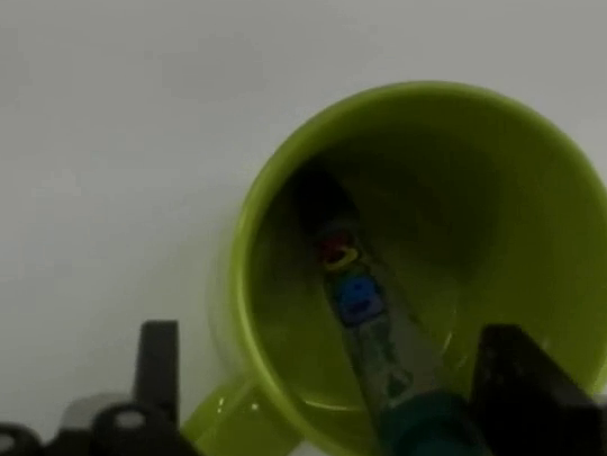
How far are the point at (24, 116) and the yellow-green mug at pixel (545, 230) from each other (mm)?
I'd say 158 mm.
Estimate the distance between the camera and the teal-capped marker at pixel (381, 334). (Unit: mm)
Around 204 mm.
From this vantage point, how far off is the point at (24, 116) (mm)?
Estimated at 256 mm.
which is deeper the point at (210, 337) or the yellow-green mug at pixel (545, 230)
I think the point at (210, 337).
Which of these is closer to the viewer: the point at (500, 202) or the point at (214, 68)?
It looks like the point at (500, 202) is nearer.
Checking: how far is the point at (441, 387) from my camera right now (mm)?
Maybe 186 mm.
